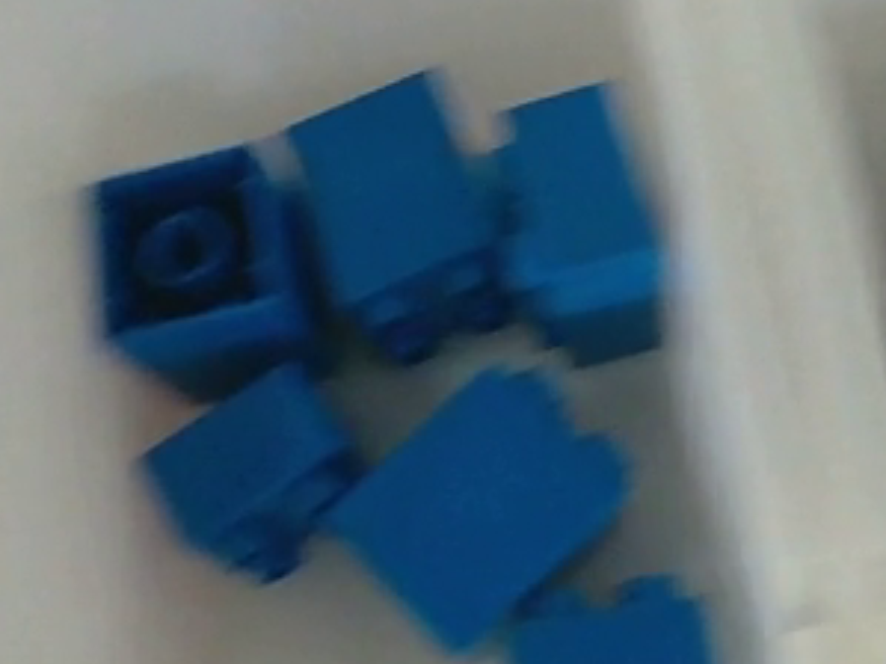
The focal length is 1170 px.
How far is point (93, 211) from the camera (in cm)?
20.3
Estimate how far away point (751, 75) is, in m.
0.157
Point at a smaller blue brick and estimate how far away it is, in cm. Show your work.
Location: (247, 481)
Edge pixels: (181, 534), (343, 430)
Span in the image = √((343 - 181)² + (534 - 430)²) = 193 px
Real span ≈ 3.3 cm
Depth = focal length × real span / span in the image = 1170 × 3.3 / 193 = 20.0 cm
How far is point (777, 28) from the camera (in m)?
0.158
